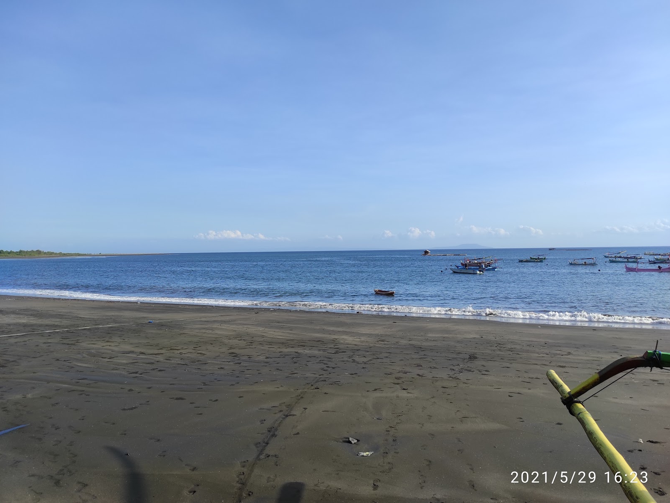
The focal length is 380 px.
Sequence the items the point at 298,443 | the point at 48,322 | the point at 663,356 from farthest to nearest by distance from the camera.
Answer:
1. the point at 48,322
2. the point at 298,443
3. the point at 663,356

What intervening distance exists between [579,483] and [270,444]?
392 centimetres

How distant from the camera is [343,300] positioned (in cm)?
3048

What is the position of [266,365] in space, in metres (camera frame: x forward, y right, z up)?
(9.69, -1.72, -2.88)

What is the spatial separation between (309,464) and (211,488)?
3.93 feet

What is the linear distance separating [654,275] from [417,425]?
6668 cm

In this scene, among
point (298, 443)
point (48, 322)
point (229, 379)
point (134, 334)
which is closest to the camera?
point (298, 443)

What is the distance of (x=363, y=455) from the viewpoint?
16.8 feet

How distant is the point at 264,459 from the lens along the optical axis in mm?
4996

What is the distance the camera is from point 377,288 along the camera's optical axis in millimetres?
40714

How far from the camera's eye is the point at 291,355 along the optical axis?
10.9 metres

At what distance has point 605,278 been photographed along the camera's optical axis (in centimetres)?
5212

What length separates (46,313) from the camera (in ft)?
67.2

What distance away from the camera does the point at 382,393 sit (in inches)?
296

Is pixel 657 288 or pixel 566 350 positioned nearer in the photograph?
pixel 566 350

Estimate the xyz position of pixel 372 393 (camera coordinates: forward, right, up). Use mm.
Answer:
(7469, 722, -2778)

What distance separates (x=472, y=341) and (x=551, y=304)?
1791 cm

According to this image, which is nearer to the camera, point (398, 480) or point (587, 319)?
point (398, 480)

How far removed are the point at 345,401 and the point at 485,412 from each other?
2431mm

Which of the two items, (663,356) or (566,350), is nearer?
(663,356)

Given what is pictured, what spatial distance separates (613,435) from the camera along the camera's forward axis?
577cm

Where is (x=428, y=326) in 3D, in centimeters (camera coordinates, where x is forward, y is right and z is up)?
(1611, 392, -316)

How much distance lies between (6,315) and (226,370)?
17.5 meters
